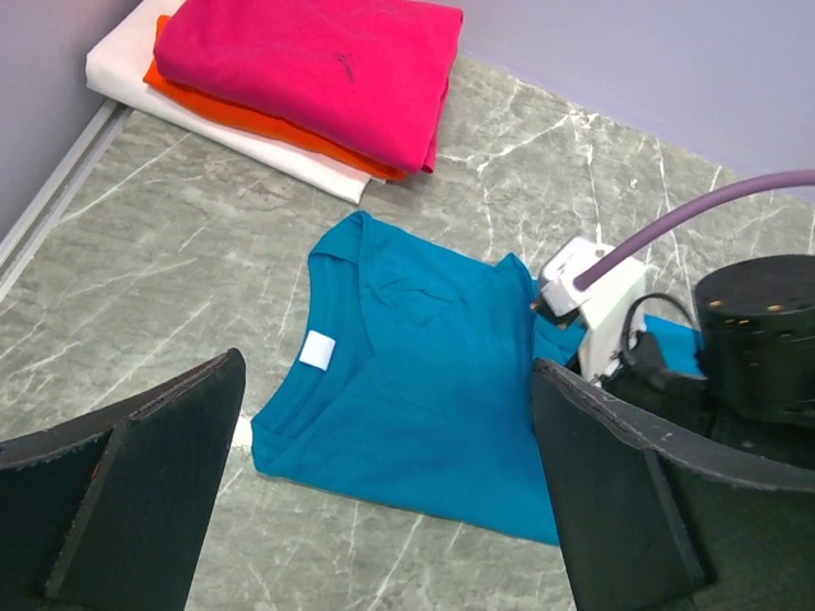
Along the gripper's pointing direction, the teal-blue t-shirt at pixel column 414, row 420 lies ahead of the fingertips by 9.9cm.
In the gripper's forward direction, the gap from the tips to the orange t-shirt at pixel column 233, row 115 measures 31.3cm.
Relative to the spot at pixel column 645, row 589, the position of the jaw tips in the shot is higher.
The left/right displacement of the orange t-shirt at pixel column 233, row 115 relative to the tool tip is 14.5cm to the left.
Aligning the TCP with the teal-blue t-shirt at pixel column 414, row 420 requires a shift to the right.
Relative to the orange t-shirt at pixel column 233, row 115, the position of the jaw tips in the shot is lower.
